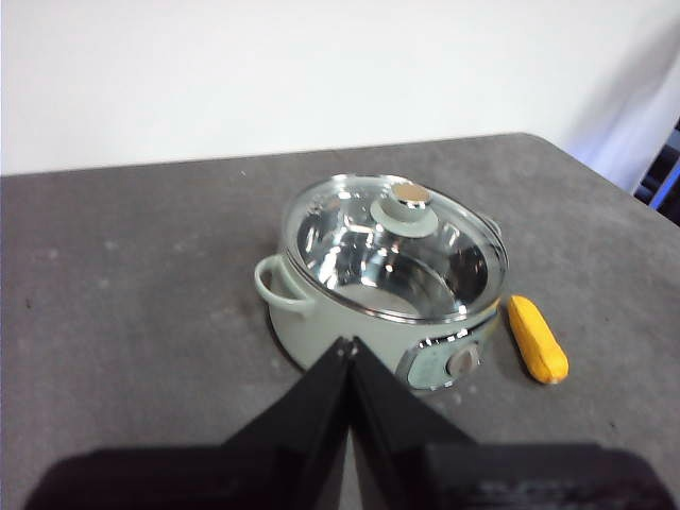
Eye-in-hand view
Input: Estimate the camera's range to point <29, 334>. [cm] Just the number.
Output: 49.5
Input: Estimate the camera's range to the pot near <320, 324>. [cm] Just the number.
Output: 43.9
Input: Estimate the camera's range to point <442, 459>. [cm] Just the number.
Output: 5.5
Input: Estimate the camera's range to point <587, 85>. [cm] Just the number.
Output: 118.2
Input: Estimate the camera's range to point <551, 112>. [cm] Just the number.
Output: 118.9
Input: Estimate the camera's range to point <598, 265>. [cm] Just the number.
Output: 77.1
